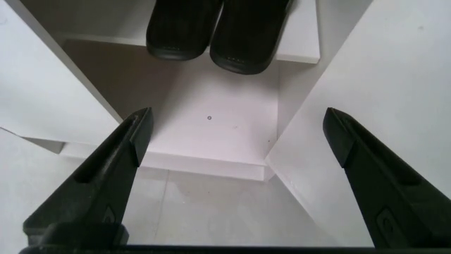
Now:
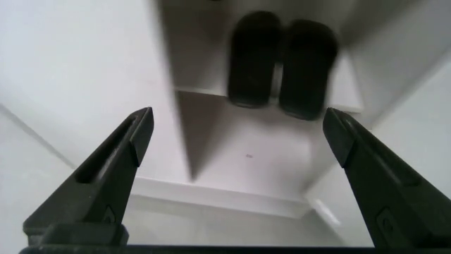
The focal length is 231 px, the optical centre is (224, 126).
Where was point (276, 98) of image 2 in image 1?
[209, 46]
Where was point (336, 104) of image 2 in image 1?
[288, 53]
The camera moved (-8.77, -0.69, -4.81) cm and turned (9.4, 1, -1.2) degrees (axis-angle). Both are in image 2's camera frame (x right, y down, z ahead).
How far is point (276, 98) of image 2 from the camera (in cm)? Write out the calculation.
Match in image 1: (209, 46)
Lens distortion: small
Without the rotation = (209, 46) rotated by (-9.4, -1, 1.2) degrees = (207, 86)
Shift in x = 207 - 276 = -69 px
Pixels from centre = 207 - 224 = -17 px
Depth = (focal length · move right - pixels from centre · move ahead) / shift = (231 · (-8.77) - (-17) · (-4.81)) / (-69) = (-2025.87 - 81.77) / (-69) = -2107.64 / (-69) = 30.5 cm
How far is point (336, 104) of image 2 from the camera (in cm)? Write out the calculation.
Match in image 1: (288, 53)
Lens distortion: small
Without the rotation = (288, 53) rotated by (-9.4, -1, 1.2) degrees = (283, 94)
Shift in x = 283 - 336 = -53 px
Pixels from centre = 283 - 224 = 59 px
Depth = (focal length · move right - pixels from centre · move ahead) / shift = (231 · (-8.77) - 59 · (-4.81)) / (-53) = (-2025.87 - (-283.79)) / (-53) = -1742.08 / (-53) = 32.9 cm
